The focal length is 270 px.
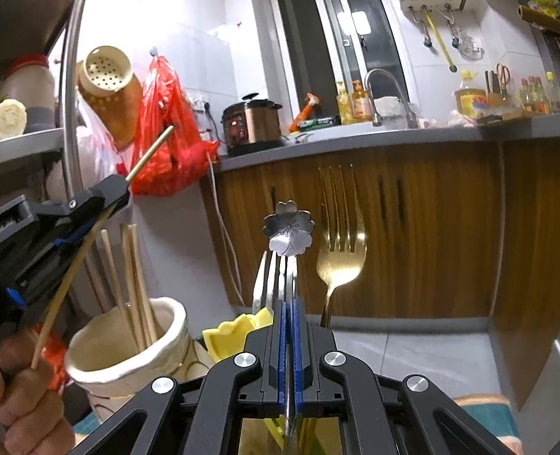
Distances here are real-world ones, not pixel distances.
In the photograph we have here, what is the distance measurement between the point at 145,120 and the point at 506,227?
130.6cm

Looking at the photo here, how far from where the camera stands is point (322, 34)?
1.38 meters

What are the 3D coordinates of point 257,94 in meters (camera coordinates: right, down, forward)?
(-0.113, -0.640, 1.165)

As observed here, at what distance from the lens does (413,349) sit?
862 mm

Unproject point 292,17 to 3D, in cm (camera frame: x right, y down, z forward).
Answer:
(6.8, -145.8, 140.3)

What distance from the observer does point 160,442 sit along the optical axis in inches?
1.69

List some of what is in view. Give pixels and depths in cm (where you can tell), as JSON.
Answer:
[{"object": "gold fork", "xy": [340, 255]}, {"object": "flower-ended spoon", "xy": [289, 229], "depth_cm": 14.2}, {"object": "cream pot", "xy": [126, 345], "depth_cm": 14.6}]

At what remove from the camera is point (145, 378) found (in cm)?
9.6

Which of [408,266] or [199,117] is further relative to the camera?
[199,117]

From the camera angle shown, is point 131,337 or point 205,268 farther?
point 205,268

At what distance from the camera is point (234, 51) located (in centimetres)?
136.5

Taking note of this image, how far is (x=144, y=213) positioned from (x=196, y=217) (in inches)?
11.35

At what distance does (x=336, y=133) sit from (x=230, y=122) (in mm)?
588

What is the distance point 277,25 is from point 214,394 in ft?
6.66

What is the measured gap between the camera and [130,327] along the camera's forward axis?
0.15 meters

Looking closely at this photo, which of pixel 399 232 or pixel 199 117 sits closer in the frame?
pixel 399 232

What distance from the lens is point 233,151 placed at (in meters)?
1.17

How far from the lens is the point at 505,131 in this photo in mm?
492
